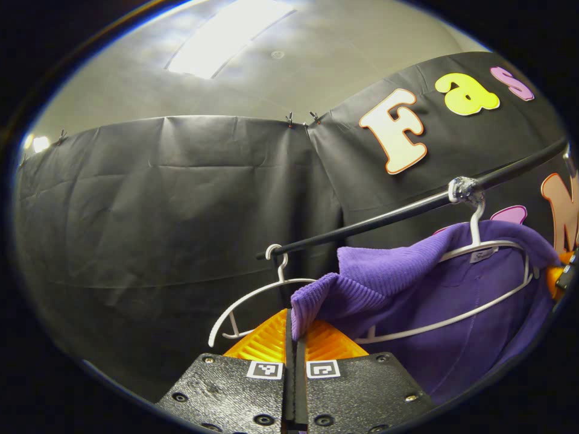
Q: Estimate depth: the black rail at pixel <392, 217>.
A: about 21.8 cm
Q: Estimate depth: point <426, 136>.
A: about 43.0 cm
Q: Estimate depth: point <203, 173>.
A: about 52.9 cm
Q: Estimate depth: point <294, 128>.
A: about 82.0 cm
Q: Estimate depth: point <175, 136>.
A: about 52.9 cm
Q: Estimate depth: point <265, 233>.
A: about 54.2 cm
